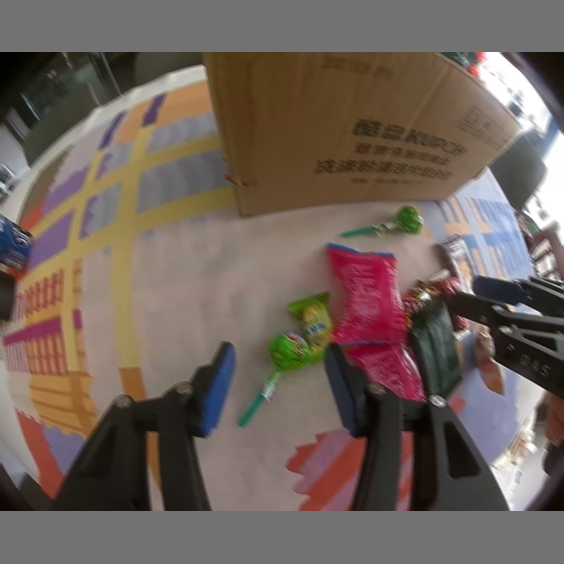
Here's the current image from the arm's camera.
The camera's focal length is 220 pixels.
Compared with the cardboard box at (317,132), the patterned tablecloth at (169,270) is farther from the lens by 2.7 in.
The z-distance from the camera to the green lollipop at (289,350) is 4.9 in.
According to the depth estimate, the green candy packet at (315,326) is 5.4 in from the camera.
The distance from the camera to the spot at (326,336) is 5.3 in.
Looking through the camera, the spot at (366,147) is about 4.0 in away.
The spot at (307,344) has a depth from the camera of 5.2 in.
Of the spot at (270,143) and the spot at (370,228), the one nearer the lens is the spot at (270,143).
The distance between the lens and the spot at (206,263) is 6.2 in.
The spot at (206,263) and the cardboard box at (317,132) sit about 4.6 in from each other.
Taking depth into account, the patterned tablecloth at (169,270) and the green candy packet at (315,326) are 4.6 in apart.
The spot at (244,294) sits 6.0 in from the camera.
